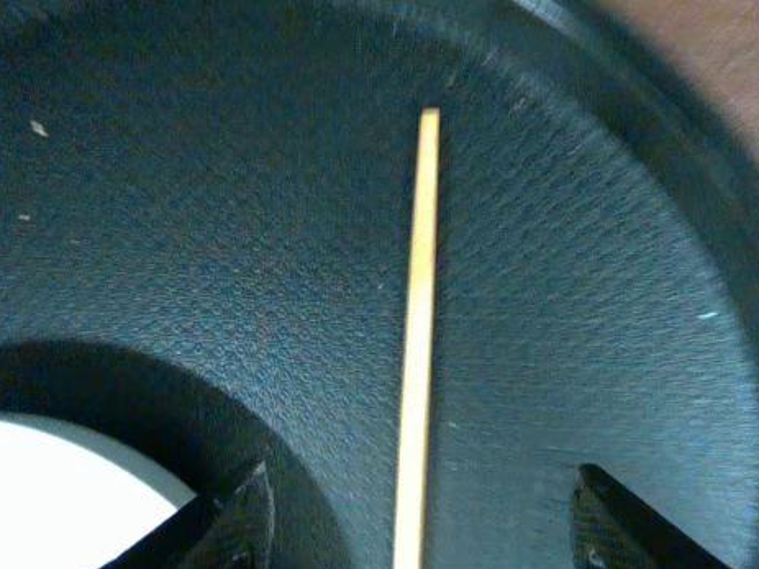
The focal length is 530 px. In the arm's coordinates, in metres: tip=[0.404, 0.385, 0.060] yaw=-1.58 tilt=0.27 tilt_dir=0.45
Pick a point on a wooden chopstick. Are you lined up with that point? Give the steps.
Wooden chopstick: pixel (413, 418)
Going straight down, the gripper lands at: (438, 374)
Offset right in the picture ~ -0.007 m
Offset up in the picture ~ -0.014 m
Picture right, in the arm's axes = (cos(yaw), sin(yaw)) = (cos(-1.58), sin(-1.58)) = (-0.009, -1.000)
Picture up, in the arm's axes = (-sin(yaw), cos(yaw)) = (1.000, -0.009)
Move = offset right * picture right + offset up * picture up = -0.007 * (-0.009, -1.000) + (-0.014) * (1.000, -0.009) = (-0.014, 0.007) m
Target = tip + move = (0.404, 0.385) + (-0.014, 0.007) = (0.390, 0.392) m
Length of the move = sqrt((-0.014)**2 + 0.007**2) = 0.016 m
Lined up (within 0.02 m)? 0.016 < 0.02, so yes
